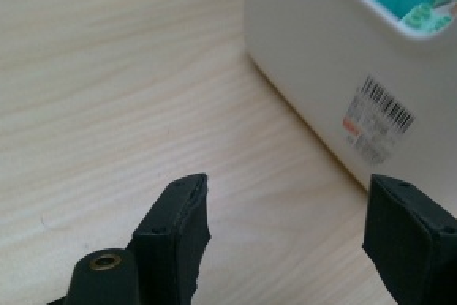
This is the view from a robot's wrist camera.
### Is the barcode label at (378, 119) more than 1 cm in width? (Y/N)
Y

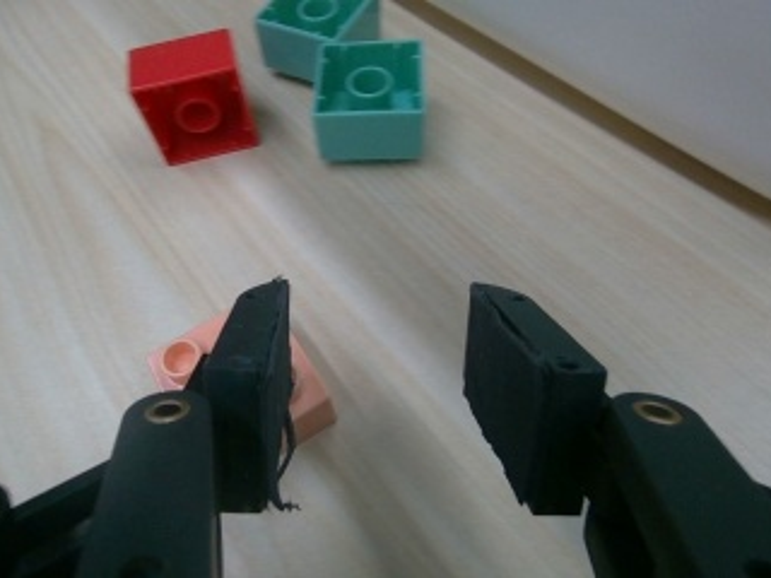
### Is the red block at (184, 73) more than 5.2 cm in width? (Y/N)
N

